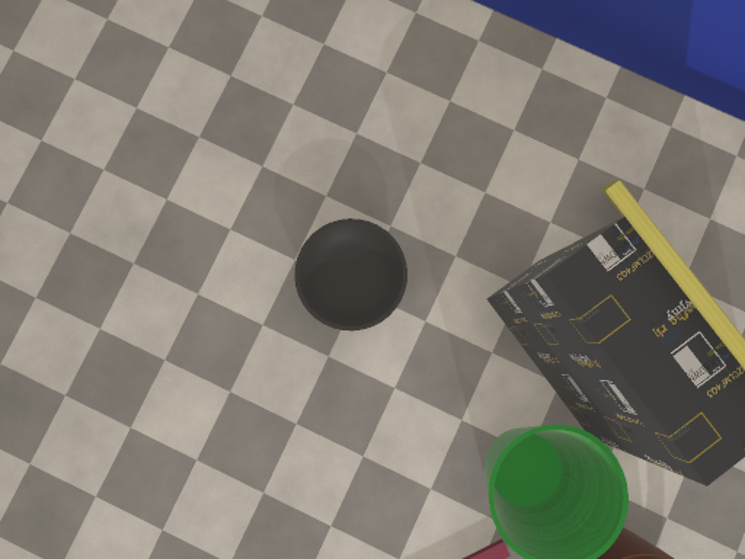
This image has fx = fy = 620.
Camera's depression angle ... 84 degrees
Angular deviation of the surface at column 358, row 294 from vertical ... 90 degrees
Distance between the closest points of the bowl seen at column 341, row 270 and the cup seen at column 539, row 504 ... 4.2 inches
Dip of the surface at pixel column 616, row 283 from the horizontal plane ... 0 degrees
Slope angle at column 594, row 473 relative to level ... 81 degrees
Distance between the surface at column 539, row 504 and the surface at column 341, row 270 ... 8.2 inches
